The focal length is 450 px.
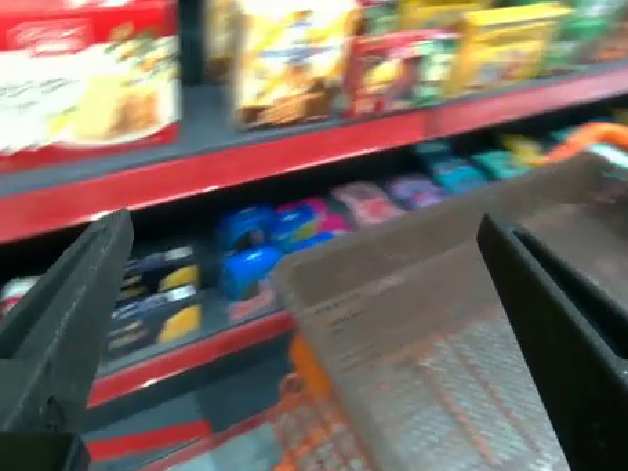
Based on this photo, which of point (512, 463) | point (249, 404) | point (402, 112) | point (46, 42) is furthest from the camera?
point (249, 404)

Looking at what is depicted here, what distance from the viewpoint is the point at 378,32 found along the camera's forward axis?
2.139ft

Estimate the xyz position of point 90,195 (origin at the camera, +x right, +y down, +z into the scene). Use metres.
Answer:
(-0.225, -0.040, 0.435)

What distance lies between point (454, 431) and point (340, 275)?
208 mm

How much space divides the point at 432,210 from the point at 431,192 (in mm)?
617

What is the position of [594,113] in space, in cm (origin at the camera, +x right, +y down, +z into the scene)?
(88.6, -38.6, 149.8)

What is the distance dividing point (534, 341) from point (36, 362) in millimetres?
101

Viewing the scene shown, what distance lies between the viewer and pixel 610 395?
0.080 m

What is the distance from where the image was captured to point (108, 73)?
397mm

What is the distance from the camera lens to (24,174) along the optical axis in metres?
0.414

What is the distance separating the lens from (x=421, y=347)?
549 mm

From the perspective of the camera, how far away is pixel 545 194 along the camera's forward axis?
0.684 meters

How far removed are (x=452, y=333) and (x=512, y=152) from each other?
0.951m

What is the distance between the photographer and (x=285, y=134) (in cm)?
53.2

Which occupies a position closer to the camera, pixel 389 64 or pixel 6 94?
pixel 6 94

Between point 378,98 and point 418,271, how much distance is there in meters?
0.230

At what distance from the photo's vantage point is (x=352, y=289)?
57.0 centimetres

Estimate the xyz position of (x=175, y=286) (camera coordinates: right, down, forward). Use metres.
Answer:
(-0.245, 0.091, 0.779)

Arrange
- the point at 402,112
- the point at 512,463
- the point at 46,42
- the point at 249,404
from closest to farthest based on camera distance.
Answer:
1. the point at 46,42
2. the point at 512,463
3. the point at 402,112
4. the point at 249,404

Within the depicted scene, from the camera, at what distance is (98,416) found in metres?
1.019

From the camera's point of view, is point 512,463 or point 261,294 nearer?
point 512,463

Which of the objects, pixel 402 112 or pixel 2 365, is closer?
pixel 2 365

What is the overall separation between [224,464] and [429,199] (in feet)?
2.728
